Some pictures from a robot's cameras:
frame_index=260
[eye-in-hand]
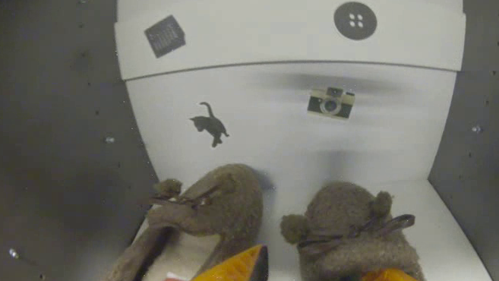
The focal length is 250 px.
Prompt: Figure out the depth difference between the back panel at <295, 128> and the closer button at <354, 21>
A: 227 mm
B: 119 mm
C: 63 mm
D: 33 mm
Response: C

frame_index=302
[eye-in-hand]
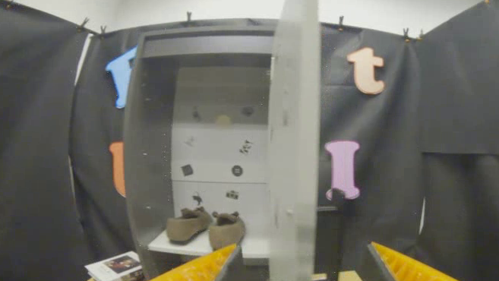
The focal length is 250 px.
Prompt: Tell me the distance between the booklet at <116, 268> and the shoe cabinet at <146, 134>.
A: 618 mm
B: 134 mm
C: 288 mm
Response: A

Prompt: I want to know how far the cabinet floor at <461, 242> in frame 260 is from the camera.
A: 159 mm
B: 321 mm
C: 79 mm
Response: A

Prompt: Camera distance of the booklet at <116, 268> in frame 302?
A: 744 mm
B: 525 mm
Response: A

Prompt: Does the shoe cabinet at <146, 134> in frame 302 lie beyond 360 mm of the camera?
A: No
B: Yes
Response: B

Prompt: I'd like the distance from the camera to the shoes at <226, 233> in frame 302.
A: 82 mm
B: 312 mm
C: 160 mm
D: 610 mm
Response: D

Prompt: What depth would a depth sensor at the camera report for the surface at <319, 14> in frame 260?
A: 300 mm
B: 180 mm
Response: B

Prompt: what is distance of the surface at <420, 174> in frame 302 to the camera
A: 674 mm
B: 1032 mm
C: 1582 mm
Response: B

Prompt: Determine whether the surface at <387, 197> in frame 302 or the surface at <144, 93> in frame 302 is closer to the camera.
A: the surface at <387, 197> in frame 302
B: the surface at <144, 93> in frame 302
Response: B

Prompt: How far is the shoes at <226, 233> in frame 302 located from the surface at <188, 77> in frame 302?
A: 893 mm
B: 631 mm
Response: B

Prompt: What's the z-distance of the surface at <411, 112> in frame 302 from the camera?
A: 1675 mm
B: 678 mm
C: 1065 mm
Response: C

